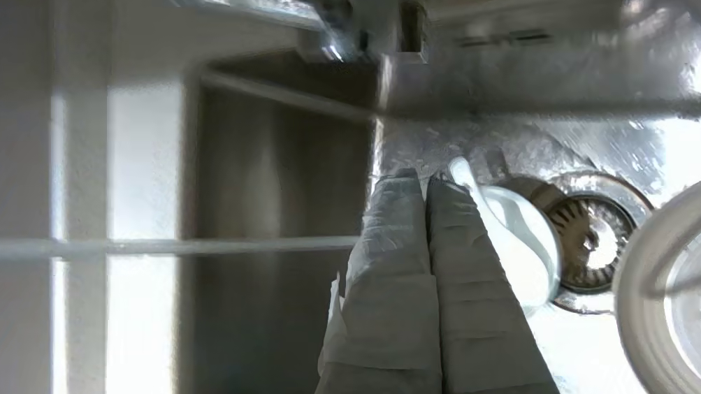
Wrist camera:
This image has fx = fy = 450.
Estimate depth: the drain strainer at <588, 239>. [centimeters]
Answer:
Approximately 34.1 centimeters.
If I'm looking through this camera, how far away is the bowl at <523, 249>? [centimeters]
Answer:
Depth: 34.9 centimeters.
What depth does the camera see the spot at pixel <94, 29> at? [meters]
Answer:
It's about 0.455 meters away.
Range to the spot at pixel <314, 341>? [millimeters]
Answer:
Estimated at 495 millimeters.
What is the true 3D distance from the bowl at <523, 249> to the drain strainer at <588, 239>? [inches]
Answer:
It comes to 2.0 inches.
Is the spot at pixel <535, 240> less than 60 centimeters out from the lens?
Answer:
Yes
